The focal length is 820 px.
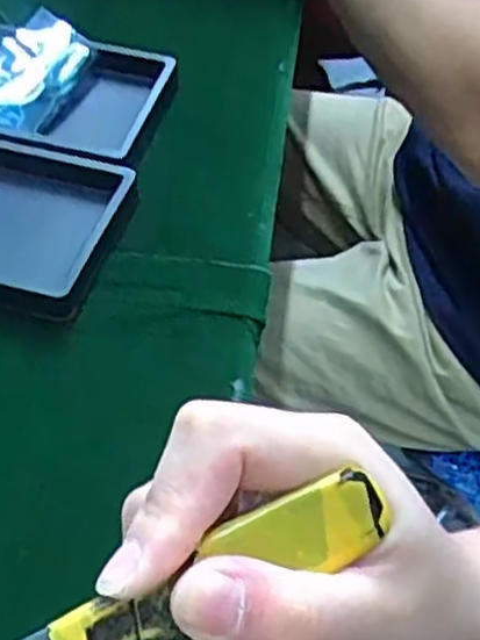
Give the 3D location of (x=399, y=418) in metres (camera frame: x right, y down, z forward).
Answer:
(0.136, 0.085, 0.696)

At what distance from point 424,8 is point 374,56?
0.041 meters

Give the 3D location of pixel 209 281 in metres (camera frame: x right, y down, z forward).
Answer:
(-0.014, -0.016, 0.367)

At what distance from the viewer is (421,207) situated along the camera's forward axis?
0.673m

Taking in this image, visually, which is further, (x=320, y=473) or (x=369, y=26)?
(x=369, y=26)

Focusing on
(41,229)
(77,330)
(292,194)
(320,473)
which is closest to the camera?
(320,473)

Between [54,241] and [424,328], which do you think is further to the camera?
[424,328]

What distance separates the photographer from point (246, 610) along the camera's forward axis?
6.25 inches

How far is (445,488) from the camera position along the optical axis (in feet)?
2.382

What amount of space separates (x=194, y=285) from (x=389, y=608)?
210 mm

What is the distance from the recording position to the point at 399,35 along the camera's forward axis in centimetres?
46.6

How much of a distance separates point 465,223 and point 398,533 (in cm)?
48.8

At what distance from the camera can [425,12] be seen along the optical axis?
46.5 centimetres

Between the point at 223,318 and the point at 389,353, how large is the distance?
0.346 m

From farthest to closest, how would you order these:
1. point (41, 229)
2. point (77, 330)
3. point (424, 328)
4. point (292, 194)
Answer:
point (292, 194) > point (424, 328) > point (41, 229) > point (77, 330)

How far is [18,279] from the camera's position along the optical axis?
1.129 feet

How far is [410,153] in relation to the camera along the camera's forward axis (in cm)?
66.3

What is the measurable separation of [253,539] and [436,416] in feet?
1.786

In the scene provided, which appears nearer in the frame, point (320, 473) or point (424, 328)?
point (320, 473)

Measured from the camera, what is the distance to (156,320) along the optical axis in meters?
0.354

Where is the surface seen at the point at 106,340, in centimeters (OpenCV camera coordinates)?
(-5.7, 0.9, 34.5)

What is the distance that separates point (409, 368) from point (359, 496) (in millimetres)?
506

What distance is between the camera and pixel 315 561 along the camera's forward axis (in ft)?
0.581
